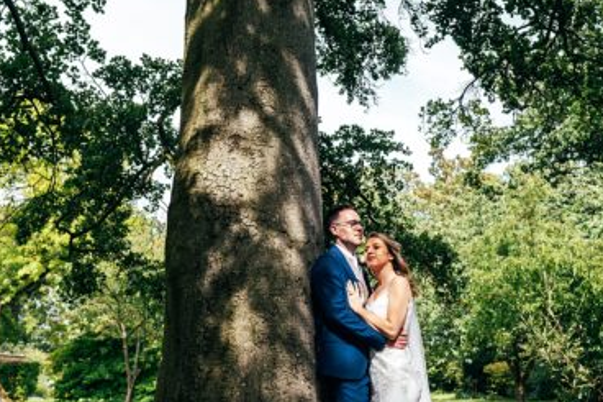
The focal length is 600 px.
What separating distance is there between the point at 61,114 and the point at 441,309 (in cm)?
1835

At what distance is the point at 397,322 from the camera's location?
4.32 meters

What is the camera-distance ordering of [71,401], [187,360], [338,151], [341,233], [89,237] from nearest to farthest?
[187,360] → [341,233] → [338,151] → [89,237] → [71,401]

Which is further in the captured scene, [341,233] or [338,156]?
[338,156]

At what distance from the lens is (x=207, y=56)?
11.9 ft

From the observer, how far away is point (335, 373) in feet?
11.0

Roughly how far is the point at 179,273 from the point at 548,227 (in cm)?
1723

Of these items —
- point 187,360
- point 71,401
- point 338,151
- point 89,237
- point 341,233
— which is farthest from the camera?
point 71,401

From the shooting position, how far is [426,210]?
3691 centimetres

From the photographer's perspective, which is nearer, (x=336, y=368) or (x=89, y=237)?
(x=336, y=368)

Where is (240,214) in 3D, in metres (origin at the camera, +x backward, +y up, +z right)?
(-3.21, -0.07, -0.32)

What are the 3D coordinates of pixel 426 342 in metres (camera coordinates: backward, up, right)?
(-27.45, -6.47, 5.78)

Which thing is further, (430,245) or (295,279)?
(430,245)

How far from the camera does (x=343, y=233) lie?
172 inches

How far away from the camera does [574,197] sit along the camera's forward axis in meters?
27.6

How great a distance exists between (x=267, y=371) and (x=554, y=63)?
343 inches

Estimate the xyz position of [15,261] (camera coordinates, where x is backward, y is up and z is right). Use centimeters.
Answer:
(-2669, -256, -1214)

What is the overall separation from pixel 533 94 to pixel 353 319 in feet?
28.2

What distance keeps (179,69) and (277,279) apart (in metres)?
7.59

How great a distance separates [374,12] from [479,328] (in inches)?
480

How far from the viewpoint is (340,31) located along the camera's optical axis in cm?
1055

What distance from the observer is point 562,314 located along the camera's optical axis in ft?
53.1

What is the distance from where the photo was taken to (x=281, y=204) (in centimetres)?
330
